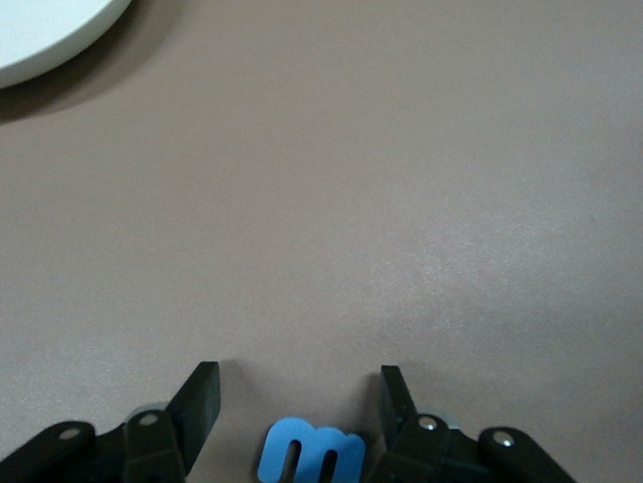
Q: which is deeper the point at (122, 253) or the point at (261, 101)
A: point at (261, 101)
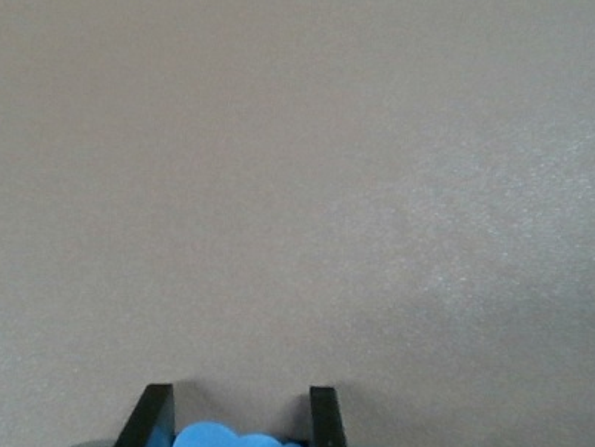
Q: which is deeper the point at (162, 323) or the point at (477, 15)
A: point at (477, 15)
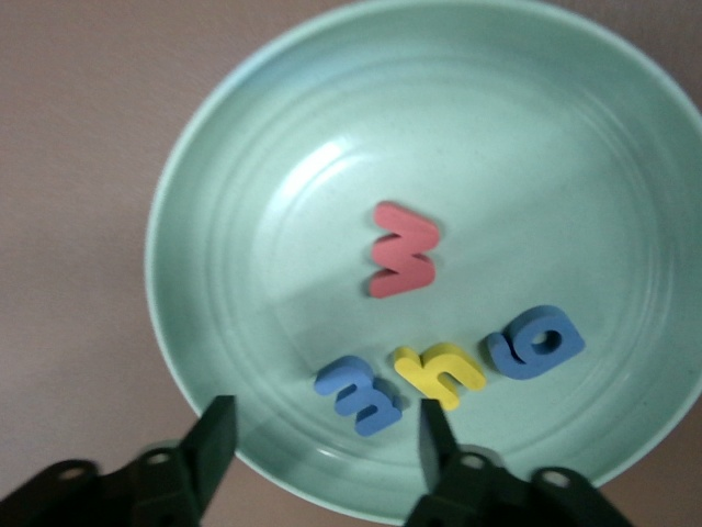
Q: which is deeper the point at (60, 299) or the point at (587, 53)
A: point at (60, 299)
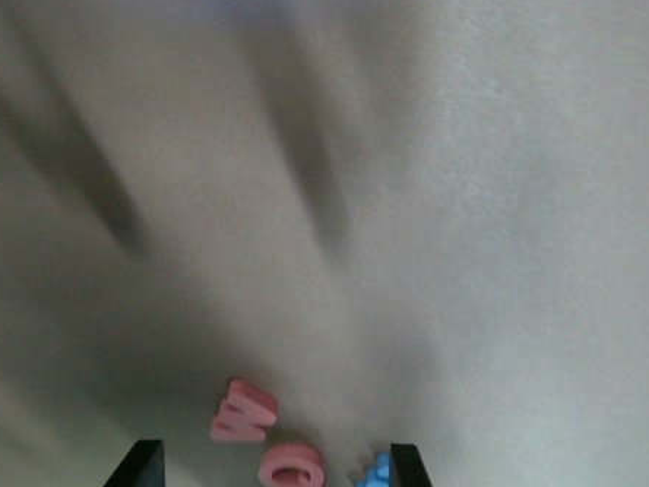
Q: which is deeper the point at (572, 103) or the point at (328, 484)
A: point at (328, 484)
